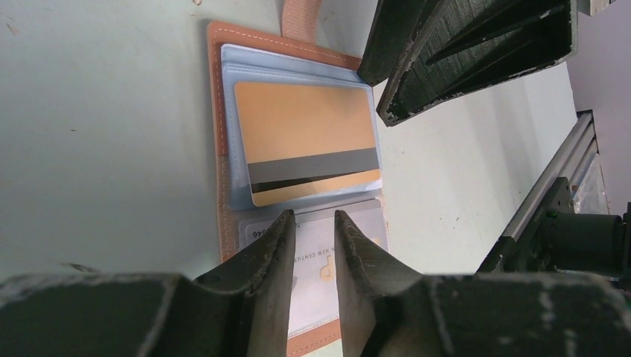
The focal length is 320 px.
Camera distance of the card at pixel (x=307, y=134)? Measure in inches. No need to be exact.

6 in

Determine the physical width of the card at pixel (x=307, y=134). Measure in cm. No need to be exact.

5 cm

